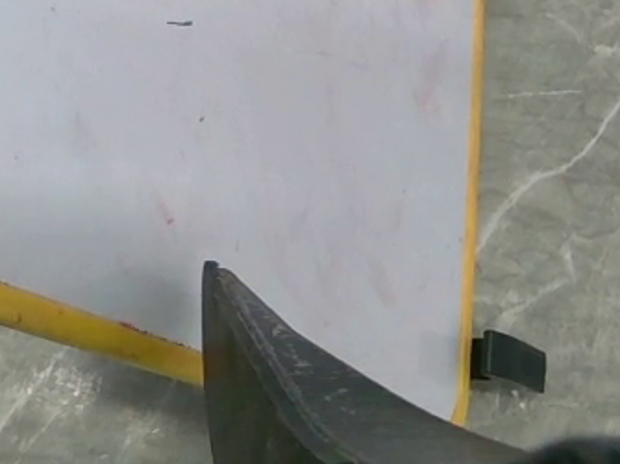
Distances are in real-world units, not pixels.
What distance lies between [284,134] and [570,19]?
184mm

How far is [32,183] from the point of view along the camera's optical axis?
0.124 metres

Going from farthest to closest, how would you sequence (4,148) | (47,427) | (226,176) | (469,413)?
1. (469,413)
2. (47,427)
3. (226,176)
4. (4,148)

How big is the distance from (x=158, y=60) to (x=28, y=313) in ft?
0.188

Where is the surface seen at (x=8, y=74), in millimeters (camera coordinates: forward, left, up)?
(120, 48, 25)

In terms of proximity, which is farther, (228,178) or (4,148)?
(228,178)

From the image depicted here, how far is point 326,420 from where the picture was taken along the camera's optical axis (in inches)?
3.19

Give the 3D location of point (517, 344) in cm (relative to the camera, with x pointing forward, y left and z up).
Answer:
(26.8, -6.1, -3.4)

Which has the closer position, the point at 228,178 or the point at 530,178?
the point at 228,178

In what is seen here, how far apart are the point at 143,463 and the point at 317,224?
11.6 cm

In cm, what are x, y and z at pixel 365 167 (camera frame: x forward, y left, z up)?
(22.0, -1.4, 1.7)

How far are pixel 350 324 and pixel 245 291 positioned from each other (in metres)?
0.086

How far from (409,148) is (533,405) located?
10.2 cm

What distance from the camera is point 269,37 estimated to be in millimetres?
185

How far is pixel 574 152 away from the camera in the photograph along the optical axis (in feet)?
1.032

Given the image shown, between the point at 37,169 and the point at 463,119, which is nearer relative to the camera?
the point at 37,169

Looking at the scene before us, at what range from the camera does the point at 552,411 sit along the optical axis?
0.289m

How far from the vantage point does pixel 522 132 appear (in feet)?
1.029

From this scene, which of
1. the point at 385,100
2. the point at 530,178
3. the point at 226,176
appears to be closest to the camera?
the point at 226,176

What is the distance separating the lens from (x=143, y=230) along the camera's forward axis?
146 mm

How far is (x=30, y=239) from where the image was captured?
4.82 inches

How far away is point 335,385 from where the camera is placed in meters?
0.094

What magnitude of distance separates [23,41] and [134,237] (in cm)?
4.1
